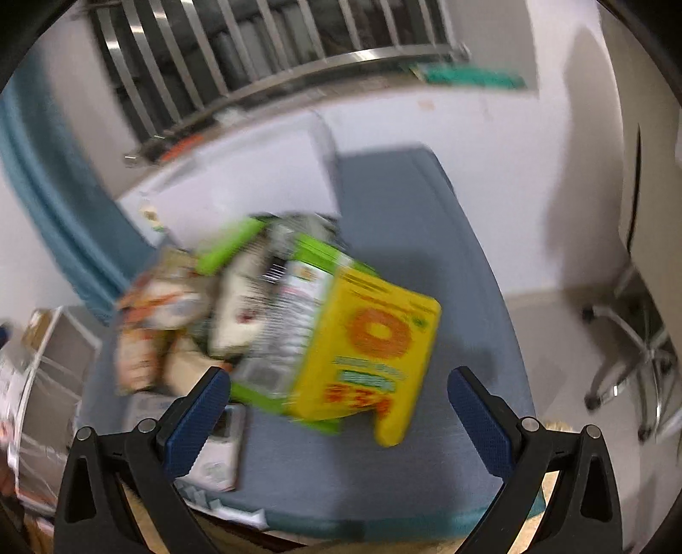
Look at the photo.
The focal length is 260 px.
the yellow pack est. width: 8.0 cm.
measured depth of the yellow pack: 17.8 cm.
